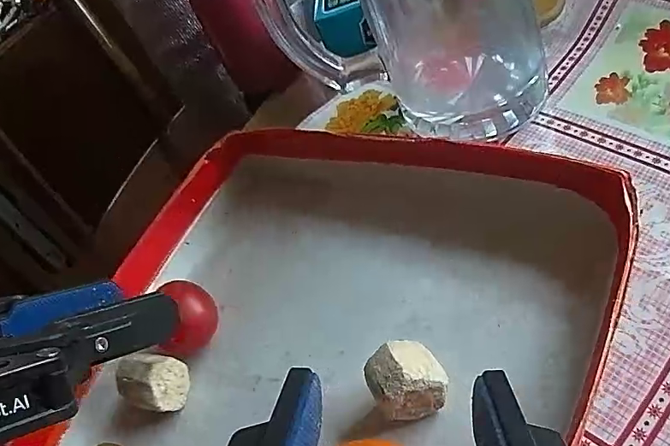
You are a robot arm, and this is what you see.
Suppose a caption reads 'the red tomato at <191, 314> appears on the right side of the pale chunk'. Is the caption correct?
no
With the camera looking straight north, which compass direction, west or east, leads from the red tomato at <191, 314> toward the pale chunk?
east
